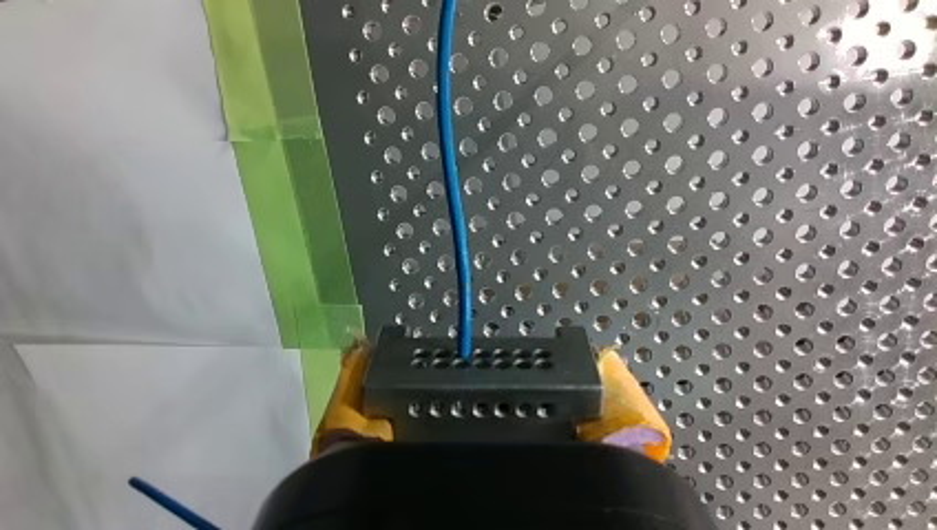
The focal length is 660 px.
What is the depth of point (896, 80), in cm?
30.0
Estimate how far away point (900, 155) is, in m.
0.31
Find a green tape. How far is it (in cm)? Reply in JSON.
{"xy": [259, 38], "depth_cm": 33.4}
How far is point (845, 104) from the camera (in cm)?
30.7
